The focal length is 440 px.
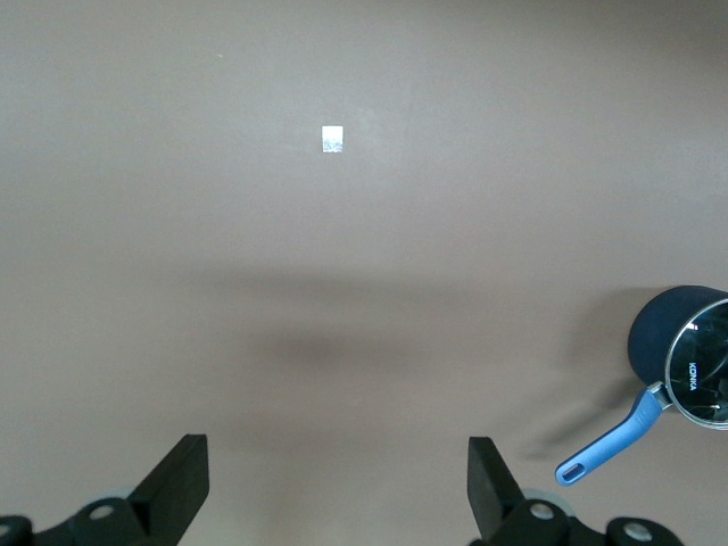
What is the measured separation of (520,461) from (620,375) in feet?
0.616

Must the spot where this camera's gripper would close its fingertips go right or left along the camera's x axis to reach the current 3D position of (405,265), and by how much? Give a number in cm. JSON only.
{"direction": "right", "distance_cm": 5.9}

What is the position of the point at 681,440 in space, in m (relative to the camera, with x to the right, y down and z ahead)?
(0.465, 0.241, 0.646)

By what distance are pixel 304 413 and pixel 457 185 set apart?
367mm

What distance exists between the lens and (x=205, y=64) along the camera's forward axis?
0.506 metres

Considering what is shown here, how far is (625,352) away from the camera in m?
0.611

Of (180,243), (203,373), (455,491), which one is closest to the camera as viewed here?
(180,243)

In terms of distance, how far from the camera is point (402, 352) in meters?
0.595

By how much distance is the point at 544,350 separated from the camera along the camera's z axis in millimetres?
606

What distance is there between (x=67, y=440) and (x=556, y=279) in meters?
0.701

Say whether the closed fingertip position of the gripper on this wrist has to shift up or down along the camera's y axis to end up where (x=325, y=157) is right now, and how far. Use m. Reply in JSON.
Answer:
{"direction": "up", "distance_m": 0.208}

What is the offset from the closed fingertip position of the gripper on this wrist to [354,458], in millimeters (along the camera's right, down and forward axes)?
(-9, 196, 462)

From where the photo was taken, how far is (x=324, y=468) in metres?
0.628

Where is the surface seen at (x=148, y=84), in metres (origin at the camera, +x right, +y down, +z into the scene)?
(-0.255, -0.224, 0.508)

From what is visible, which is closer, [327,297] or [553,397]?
[327,297]

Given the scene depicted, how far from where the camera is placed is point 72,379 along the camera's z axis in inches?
22.92

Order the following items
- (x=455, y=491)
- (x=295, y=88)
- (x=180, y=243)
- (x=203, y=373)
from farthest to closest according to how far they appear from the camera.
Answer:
(x=455, y=491) > (x=203, y=373) > (x=180, y=243) > (x=295, y=88)

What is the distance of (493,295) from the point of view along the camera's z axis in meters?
0.584

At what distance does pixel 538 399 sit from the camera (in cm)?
62.1

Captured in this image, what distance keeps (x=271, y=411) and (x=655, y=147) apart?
23.95 inches

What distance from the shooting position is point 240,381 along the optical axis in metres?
0.594

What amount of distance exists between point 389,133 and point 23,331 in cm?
53.2

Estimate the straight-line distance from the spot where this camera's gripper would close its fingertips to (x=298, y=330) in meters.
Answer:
0.425

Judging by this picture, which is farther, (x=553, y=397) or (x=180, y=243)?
(x=553, y=397)

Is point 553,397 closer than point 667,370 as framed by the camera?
No

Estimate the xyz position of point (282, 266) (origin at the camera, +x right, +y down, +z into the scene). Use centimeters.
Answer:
(-10.8, -1.4, 56.3)

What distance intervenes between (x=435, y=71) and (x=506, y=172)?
0.150m
